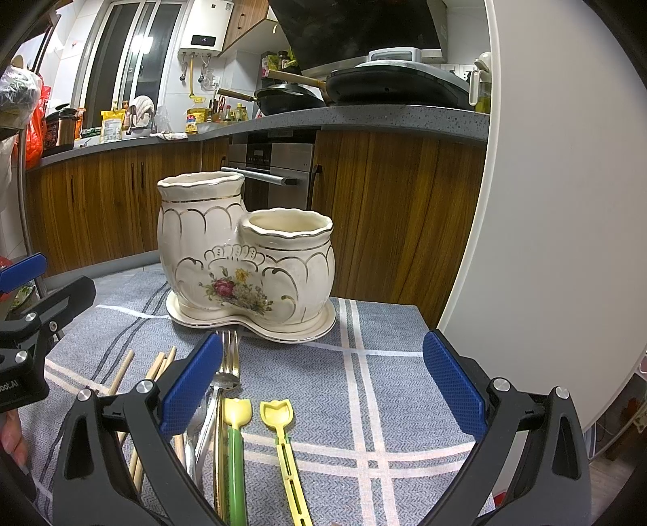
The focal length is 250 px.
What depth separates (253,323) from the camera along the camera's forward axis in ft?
0.758

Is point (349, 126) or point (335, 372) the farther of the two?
point (349, 126)

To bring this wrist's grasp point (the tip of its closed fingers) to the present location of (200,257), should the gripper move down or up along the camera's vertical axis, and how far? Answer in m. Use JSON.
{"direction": "up", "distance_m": 0.043}

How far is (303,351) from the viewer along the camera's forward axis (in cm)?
23.8

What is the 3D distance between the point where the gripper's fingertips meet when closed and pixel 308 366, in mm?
109

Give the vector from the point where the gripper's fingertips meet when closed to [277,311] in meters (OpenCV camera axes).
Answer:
(-0.038, 0.003, 0.078)

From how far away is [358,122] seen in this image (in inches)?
16.53

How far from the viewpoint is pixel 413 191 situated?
0.401 m

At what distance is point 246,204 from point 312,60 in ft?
3.224

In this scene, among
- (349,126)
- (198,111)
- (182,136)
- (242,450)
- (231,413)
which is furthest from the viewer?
(198,111)

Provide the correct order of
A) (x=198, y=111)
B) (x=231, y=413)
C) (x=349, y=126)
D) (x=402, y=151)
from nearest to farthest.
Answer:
(x=231, y=413) < (x=402, y=151) < (x=349, y=126) < (x=198, y=111)

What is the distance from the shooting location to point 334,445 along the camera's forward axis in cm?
14.6

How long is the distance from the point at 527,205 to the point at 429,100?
0.291 metres

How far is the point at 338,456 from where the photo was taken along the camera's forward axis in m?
0.137

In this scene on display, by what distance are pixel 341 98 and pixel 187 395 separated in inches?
21.69

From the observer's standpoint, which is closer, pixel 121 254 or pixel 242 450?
pixel 242 450

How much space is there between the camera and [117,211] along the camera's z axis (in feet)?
3.405

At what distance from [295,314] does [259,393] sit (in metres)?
0.076

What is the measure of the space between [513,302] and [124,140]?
5.289 ft

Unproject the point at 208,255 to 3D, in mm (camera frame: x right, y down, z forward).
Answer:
(-93, -8, 191)

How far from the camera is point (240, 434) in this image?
0.142 meters

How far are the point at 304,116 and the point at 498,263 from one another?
52.3cm

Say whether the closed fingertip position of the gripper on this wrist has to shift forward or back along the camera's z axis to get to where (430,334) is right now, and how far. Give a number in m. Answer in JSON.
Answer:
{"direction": "back", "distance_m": 0.026}

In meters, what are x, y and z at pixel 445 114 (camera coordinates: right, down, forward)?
(0.191, -0.230, 0.293)

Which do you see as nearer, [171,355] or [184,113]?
[171,355]

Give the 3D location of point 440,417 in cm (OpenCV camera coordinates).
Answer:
(10.4, 13.2, 16.8)

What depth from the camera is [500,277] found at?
8.65 inches
